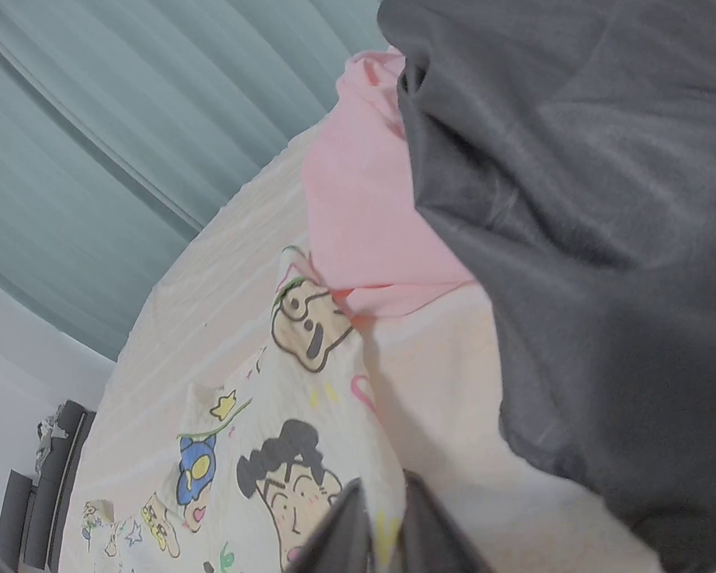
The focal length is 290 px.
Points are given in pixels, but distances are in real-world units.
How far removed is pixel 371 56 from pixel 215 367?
244 millimetres

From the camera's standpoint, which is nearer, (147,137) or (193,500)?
(193,500)

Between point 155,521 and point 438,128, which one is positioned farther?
point 155,521

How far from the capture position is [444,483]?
71 millimetres

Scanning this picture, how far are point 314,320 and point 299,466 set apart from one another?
0.06 metres

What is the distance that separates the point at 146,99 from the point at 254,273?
1.29 m

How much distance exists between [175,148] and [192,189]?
206 mm

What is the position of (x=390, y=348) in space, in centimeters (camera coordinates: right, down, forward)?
(1.3, 2.5, 11.5)

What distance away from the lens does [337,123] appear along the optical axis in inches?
5.56

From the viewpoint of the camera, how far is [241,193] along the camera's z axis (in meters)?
0.85

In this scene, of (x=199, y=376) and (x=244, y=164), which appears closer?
(x=199, y=376)

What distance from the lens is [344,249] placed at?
0.428 ft

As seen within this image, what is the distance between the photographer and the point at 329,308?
0.12m

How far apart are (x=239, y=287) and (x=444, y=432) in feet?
0.91

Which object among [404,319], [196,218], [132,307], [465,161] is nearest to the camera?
[465,161]

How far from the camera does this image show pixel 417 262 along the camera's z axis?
0.346 feet

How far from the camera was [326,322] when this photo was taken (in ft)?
0.40

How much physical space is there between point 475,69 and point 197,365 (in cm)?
30.1

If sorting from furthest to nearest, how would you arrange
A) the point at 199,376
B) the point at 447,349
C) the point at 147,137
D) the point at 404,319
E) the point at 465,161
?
the point at 147,137 → the point at 199,376 → the point at 404,319 → the point at 447,349 → the point at 465,161

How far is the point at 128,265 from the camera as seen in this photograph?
141.2 centimetres

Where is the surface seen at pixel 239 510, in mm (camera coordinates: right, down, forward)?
(-51, 91, 95)

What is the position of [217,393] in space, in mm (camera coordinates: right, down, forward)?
(-98, 71, 180)

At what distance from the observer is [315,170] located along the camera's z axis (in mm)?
149
